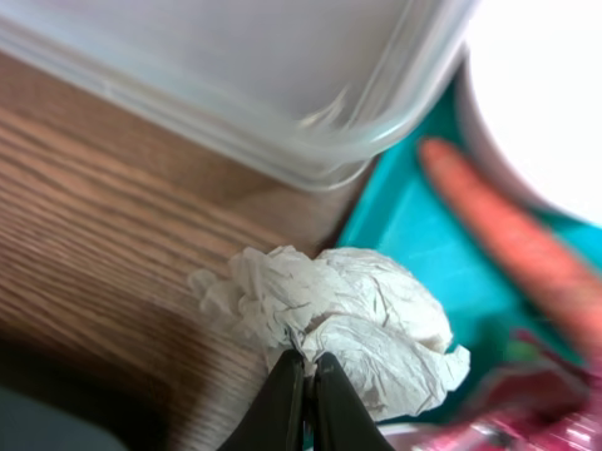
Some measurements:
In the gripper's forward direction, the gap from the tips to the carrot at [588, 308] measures 5.0 centimetres.
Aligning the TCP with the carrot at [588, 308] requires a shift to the right.
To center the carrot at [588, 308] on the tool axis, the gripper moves 10.4 centimetres to the right and 2.0 centimetres down.
